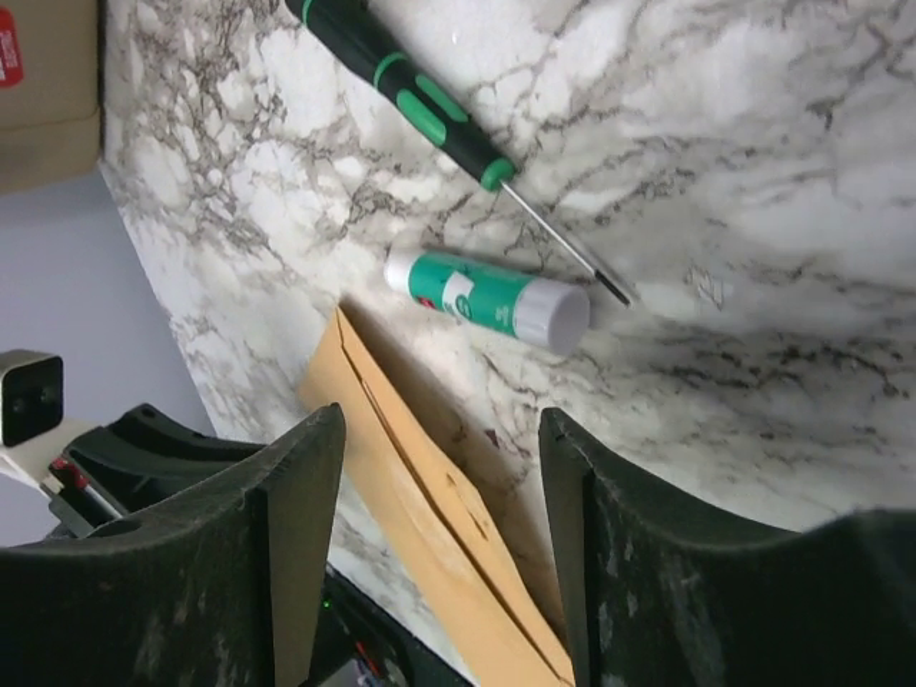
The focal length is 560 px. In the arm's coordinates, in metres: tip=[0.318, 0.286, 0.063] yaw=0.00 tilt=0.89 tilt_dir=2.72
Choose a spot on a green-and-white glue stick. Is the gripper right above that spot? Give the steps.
Green-and-white glue stick: at (487, 298)
Where the gripper would land: (561, 353)
Offset right in the image ≈ -0.014 m
Offset up in the image ≈ 0.021 m
Image right, in the arm's axes = (cos(yaw), sin(yaw)) = (cos(0.00), sin(0.00)) = (1.000, 0.000)
Image up, in the arm's axes = (-sin(yaw), cos(yaw)) = (0.000, 1.000)
Move = offset right × image right + offset up × image up = -0.014 × (1.000, 0.000) + 0.021 × (0.000, 1.000) = (-0.014, 0.021) m
Target = tip + move = (0.318, 0.286) + (-0.014, 0.021) = (0.304, 0.307) m
Distance to move = √((-0.014)² + 0.021²) = 0.025 m
Lined up (within 0.02 m)? 0.025 ≥ 0.02, so no
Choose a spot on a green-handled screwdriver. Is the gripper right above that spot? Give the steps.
Green-handled screwdriver: at (415, 93)
Where the gripper would land: (561, 353)
Offset right in the image ≈ -0.048 m
Offset up in the image ≈ 0.073 m
Image right, in the arm's axes = (cos(yaw), sin(yaw)) = (cos(0.00), sin(0.00)) = (1.000, 0.000)
Image up, in the arm's axes = (-sin(yaw), cos(yaw)) = (0.000, 1.000)
Move = offset right × image right + offset up × image up = -0.048 × (1.000, 0.000) + 0.073 × (0.000, 1.000) = (-0.048, 0.073) m
Target = tip + move = (0.318, 0.286) + (-0.048, 0.073) = (0.270, 0.359) m
Distance to move = √((-0.048)² + 0.073²) = 0.087 m
Lined up (within 0.02 m)? 0.087 ≥ 0.02, so no
